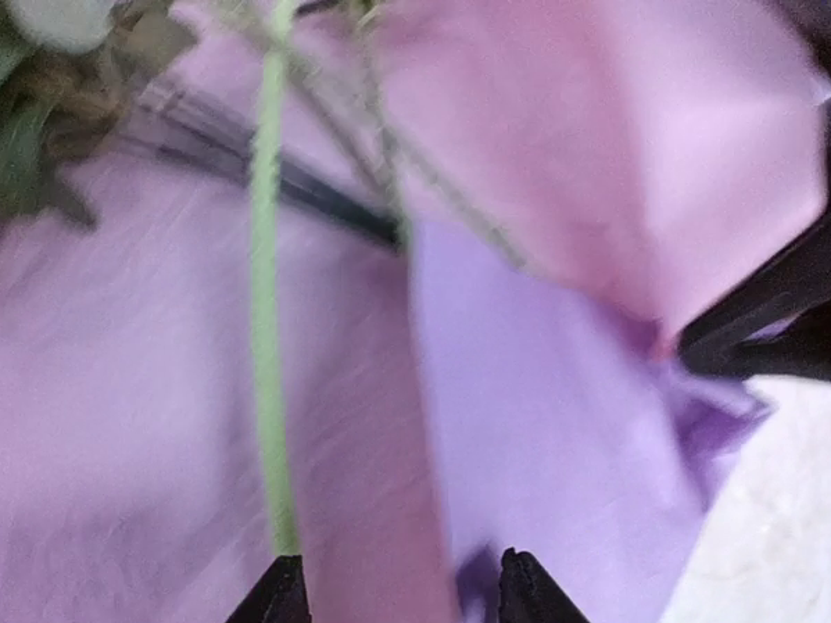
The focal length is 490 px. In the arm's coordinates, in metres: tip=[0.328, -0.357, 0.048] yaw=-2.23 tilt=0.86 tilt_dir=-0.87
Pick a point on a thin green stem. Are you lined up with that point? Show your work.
Thin green stem: at (269, 347)
Where the gripper would land if lowered vertically: (368, 560)
Gap right in the picture ≈ -0.031 m
Gap up in the picture ≈ 0.065 m
Picture right, in the arm's axes = (cos(yaw), sin(yaw)) = (cos(-2.23), sin(-2.23)) = (-0.612, -0.790)
Picture up, in the arm's axes = (-sin(yaw), cos(yaw)) = (0.790, -0.612)
Move = gap right * picture right + gap up * picture up = -0.031 * (-0.612, -0.790) + 0.065 * (0.790, -0.612) = (0.070, -0.015) m
Target = tip + move = (0.328, -0.357) + (0.070, -0.015) = (0.398, -0.372) m
Distance to move = sqrt(0.070^2 + (-0.015)^2) = 0.072 m
Lined up (within 0.02 m)? 0.072 >= 0.02, so no
